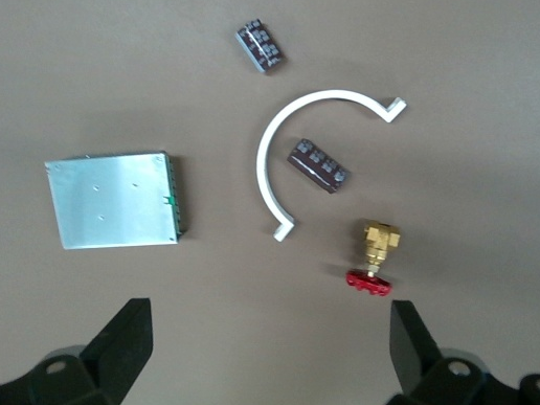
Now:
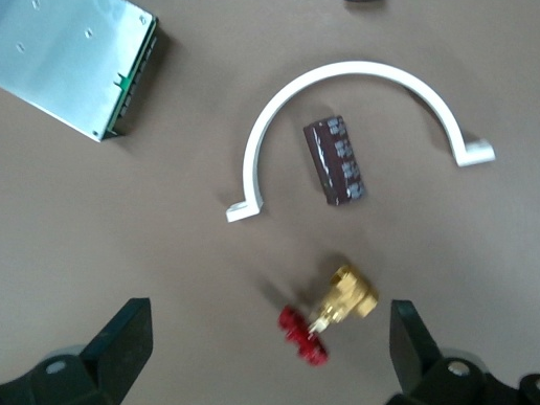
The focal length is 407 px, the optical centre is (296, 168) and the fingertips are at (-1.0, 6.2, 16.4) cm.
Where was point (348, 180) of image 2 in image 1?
[332, 173]
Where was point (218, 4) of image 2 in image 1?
[193, 120]
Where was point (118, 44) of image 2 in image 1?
[154, 180]
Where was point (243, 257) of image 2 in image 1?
[303, 258]
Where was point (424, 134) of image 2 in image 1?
[360, 116]
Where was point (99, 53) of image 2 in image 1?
[147, 192]
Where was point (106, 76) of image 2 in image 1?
[158, 203]
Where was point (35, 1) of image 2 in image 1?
[94, 187]
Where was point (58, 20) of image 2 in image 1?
[113, 189]
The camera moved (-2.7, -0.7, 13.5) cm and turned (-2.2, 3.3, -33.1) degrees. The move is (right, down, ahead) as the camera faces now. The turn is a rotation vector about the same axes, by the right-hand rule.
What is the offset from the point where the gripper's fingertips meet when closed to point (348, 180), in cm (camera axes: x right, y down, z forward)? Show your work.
In image 1: (332, 173)
Lens distortion: small
With the camera's turn undone = (332, 173) rotated by (2.2, -3.3, 33.1) degrees = (306, 170)
Shift in x = 306 − 348 = -42 px
Pixels from centre = 306 − 296 = 10 px
Depth = (focal length × move right − pixels from centre × move ahead) / shift = (407 × (-2.7) − 10 × 13.5) / (-42) = (-1098.9 − 135) / (-42) = -1233.9 / (-42) = 29.4 cm
Right of the camera = (x − centre x) × depth / focal length = (348 − 296) × 29.4 / 407 = 3.8 cm
Down from the camera = (y − centre y) × depth / focal length = (180 − 168) × 29.4 / 407 = 0.9 cm
Offset = (right, down, depth) − fingertips = (3.8, 0.9, 29.4) − (-1.0, 6.2, 16.4) = (4.8, -5.3, 13.0) cm
Between the fingers? no
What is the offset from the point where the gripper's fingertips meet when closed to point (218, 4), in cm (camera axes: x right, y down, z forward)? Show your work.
In image 1: (193, 120)
Lens distortion: small
With the camera's turn undone = (193, 120) rotated by (2.2, -3.3, 33.1) degrees = (217, 48)
Shift in y = 48 − 4 = 44 px
Pixels from centre = 48 − 168 = -120 px
Depth = (focal length × move down − pixels from centre × move ahead) / shift = (407 × (-0.7) − (-120) × 13.5) / 44 = (-284.9 − (-1620)) / 44 = 1335.1 / 44 = 30.3 cm
Right of the camera = (x − centre x) × depth / focal length = (218 − 296) × 30.3 / 407 = -5.8 cm
Down from the camera = (y − centre y) × depth / focal length = (4 − 168) × 30.3 / 407 = -12.2 cm
Offset = (right, down, depth) − fingertips = (-5.8, -12.2, 30.3) − (-1.0, 6.2, 16.4) = (-4.8, -18.4, 13.9) cm
Between the fingers? no
